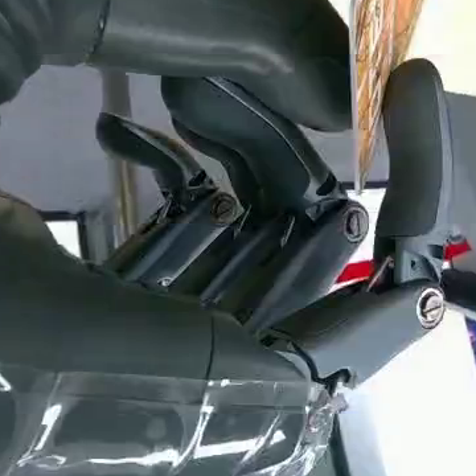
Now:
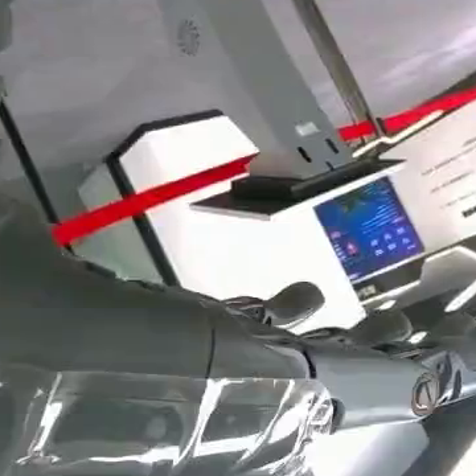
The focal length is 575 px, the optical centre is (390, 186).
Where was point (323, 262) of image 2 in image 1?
[455, 347]
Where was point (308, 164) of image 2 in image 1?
out of view
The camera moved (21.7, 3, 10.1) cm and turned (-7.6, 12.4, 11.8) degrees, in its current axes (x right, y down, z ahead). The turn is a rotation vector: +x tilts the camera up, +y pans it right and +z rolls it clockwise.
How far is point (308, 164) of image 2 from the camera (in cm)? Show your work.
In image 1: out of view, so can't triangulate
Depth by eye ≈ 143.4 cm
